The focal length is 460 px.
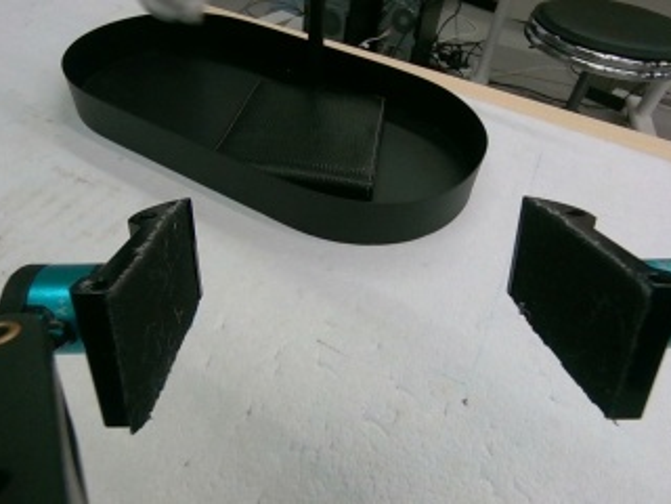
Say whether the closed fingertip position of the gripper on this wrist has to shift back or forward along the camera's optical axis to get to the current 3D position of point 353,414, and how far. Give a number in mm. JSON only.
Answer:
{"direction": "forward", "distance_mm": 66}

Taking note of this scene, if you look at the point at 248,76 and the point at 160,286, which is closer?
the point at 160,286

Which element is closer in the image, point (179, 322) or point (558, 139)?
point (179, 322)

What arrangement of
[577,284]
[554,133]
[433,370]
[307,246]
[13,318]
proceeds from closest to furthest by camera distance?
[13,318], [577,284], [433,370], [307,246], [554,133]

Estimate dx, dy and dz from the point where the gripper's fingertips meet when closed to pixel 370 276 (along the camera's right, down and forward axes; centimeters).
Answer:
(1.3, 0.6, 11.7)

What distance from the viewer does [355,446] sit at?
0.170 metres

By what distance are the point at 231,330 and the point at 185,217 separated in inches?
3.89

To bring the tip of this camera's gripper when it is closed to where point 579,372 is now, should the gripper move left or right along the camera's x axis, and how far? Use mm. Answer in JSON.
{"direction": "right", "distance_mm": 43}

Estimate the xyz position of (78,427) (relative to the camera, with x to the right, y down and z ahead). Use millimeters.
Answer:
(-94, 64, 163)

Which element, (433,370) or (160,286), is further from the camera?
(433,370)

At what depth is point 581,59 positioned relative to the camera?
869 mm

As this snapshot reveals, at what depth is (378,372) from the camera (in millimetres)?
192

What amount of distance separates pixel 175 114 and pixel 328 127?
0.111 m

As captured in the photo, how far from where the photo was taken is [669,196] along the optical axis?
30.4 centimetres

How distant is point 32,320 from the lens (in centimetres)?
6.8

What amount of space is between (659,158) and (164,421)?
0.371 metres

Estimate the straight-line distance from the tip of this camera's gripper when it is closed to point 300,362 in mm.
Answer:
91

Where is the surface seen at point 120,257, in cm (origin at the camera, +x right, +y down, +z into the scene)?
(-4.0, 0.1, 8.3)

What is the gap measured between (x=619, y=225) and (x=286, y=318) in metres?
0.210

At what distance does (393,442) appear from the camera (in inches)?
6.80

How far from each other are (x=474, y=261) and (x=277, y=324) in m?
0.111

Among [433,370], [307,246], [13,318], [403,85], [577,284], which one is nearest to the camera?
[13,318]

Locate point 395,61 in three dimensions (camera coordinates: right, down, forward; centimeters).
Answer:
(5.7, -18.3, 44.2)

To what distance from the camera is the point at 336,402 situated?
181 millimetres

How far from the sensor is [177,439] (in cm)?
16.4

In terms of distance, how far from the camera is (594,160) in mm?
327
